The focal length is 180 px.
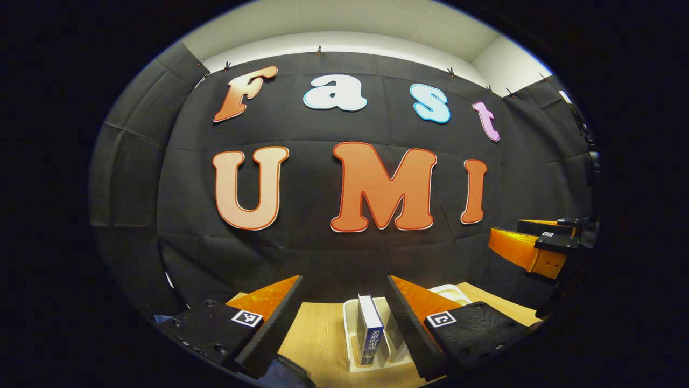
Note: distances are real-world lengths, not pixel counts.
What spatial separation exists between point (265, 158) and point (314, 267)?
49.1 cm

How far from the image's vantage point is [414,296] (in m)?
0.10

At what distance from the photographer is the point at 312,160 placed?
0.58 meters

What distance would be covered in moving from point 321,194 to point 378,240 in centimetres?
27.8

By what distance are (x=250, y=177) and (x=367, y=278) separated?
2.092 feet

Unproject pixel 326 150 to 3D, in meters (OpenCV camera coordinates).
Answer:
(-0.057, -0.182, 0.580)

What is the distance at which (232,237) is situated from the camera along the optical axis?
1.855 feet

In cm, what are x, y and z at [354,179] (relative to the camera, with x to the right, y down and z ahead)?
(4.1, -6.4, 57.4)

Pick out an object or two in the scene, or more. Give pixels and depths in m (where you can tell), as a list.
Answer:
- light wooden table (317, 334)
- blue-spined book (371, 335)
- white bookshelf rack (350, 328)
- black cloth wall (323, 253): 0.595 m
- schoolbag (290, 375)

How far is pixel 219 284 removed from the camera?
1.814 ft

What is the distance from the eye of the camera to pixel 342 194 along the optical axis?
0.58 metres

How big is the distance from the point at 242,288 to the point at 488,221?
50.31 inches

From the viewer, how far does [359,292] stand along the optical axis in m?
0.63

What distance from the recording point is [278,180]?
22.31 inches

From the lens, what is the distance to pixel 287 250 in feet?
1.91
